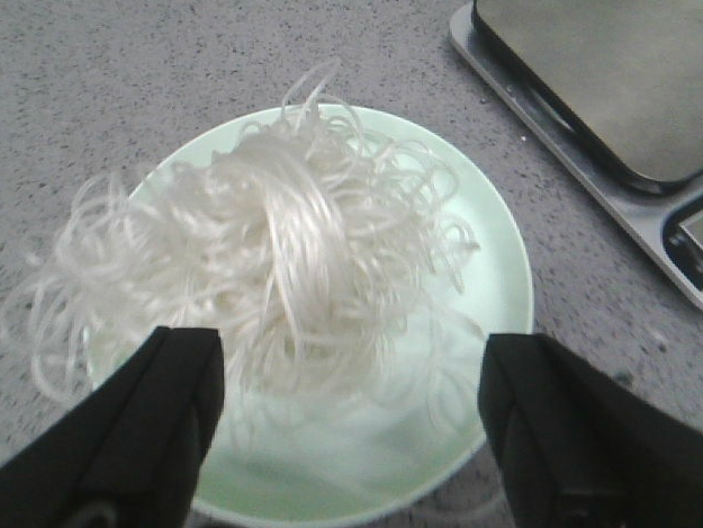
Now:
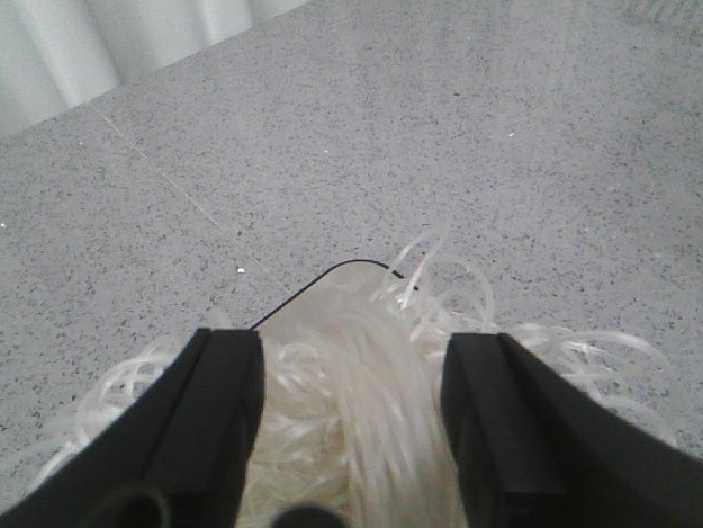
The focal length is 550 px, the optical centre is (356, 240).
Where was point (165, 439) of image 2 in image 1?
on the gripper
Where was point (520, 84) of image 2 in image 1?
out of view
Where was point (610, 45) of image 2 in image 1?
out of view
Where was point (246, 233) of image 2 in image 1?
out of view
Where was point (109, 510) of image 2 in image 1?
on the gripper
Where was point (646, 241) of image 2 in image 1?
out of view
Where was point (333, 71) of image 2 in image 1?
out of view
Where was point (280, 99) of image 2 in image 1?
out of view
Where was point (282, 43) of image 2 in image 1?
out of view
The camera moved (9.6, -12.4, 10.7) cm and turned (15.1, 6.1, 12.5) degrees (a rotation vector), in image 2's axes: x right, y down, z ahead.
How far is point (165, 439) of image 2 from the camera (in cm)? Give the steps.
In image 1: it moves with the camera, so can't triangulate
Depth by eye ~ 8.0 cm
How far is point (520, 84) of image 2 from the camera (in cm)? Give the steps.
In image 1: out of view, so can't triangulate
Depth by eye ~ 41.0 cm
